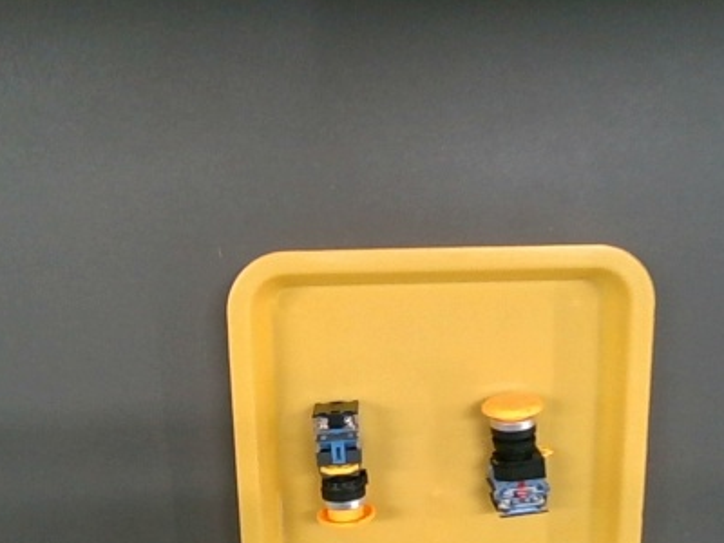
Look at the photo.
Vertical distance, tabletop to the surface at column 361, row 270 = 28 mm
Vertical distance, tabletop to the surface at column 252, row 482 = 31 mm
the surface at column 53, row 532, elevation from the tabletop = 0 mm
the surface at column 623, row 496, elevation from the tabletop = 27 mm
